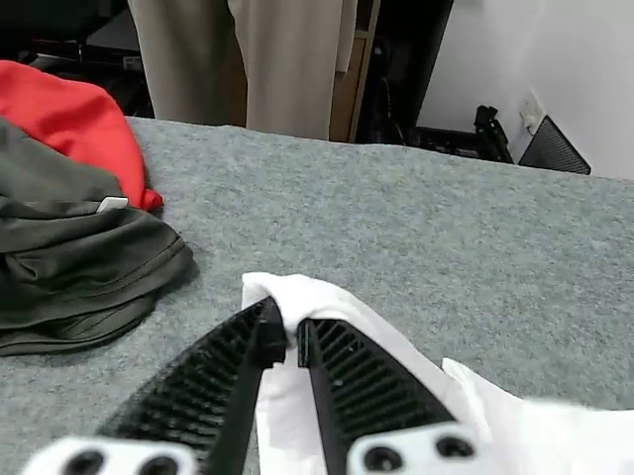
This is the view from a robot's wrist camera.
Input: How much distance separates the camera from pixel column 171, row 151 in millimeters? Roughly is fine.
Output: 429 millimeters
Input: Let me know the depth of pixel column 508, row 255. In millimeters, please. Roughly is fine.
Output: 364 millimeters
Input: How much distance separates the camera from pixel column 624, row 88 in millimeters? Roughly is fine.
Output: 848 millimeters
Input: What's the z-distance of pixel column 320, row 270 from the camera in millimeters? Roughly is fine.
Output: 335 millimeters
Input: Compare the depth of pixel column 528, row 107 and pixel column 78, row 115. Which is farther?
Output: Pixel column 528, row 107
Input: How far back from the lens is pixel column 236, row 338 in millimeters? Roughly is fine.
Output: 112 millimeters
